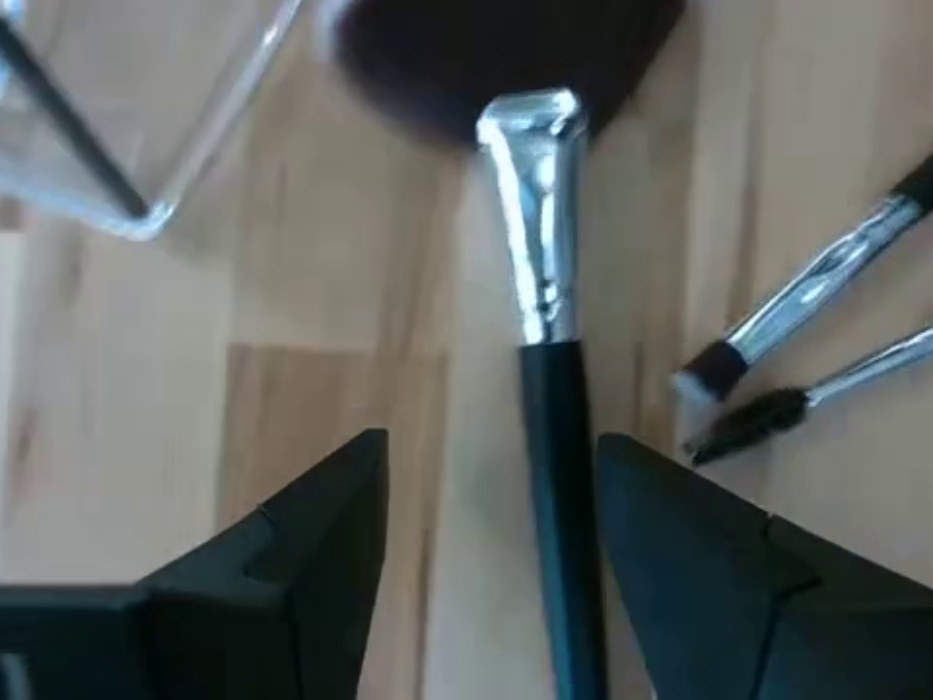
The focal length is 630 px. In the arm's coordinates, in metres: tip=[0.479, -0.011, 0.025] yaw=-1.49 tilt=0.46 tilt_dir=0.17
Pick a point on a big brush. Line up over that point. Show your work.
Big brush: pixel (545, 389)
Where the gripper would land: (503, 461)
Offset right in the image ≈ 0.008 m
Offset up in the image ≈ 0.013 m
Image right, in the arm's axes = (cos(yaw), sin(yaw)) = (cos(-1.49), sin(-1.49)) = (0.081, -0.997)
Image up, in the arm's axes = (-sin(yaw), cos(yaw)) = (0.997, 0.081)
Move = offset right * image right + offset up * image up = 0.008 * (0.081, -0.997) + 0.013 * (0.997, 0.081) = (0.014, -0.007) m
Goal = tip + move = (0.479, -0.011) + (0.014, -0.007) = (0.493, -0.018) m
Distance to move = sqrt(0.014^2 + (-0.007)^2) = 0.016 m
Lined up to begin with (within 0.02 m)? 0.016 < 0.02, so yes
